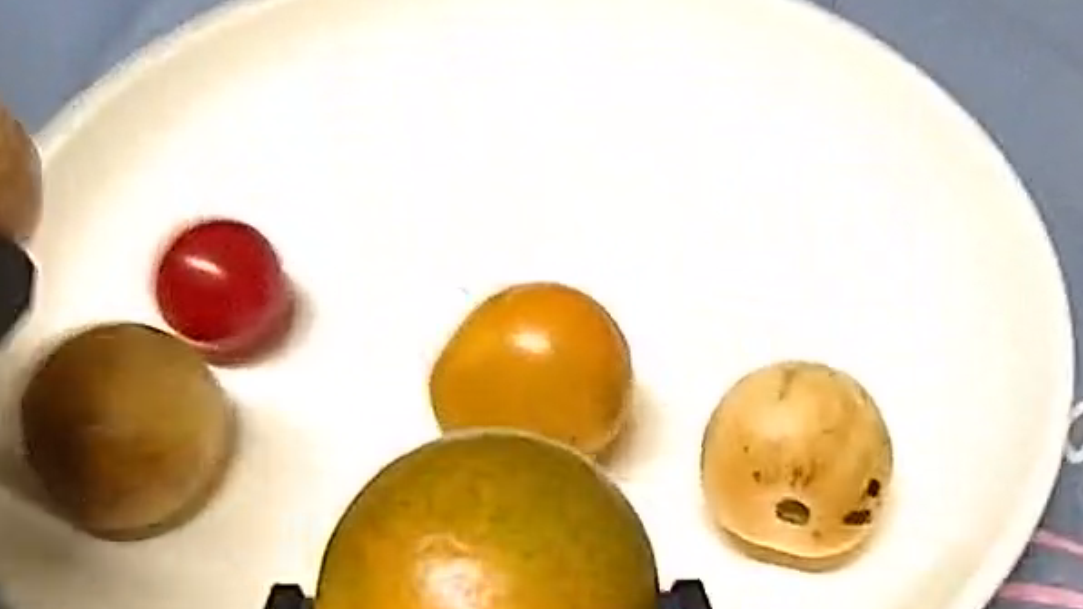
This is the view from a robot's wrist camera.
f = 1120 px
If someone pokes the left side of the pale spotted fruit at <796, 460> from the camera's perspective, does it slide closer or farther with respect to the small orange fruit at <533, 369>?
Farther
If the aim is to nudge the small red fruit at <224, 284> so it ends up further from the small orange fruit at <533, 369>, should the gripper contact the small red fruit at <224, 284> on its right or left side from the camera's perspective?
Right
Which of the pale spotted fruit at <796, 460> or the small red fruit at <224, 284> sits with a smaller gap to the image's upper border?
The small red fruit
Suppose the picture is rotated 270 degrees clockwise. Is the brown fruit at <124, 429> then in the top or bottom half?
Bottom
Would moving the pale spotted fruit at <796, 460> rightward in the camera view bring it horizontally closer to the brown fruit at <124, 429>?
No
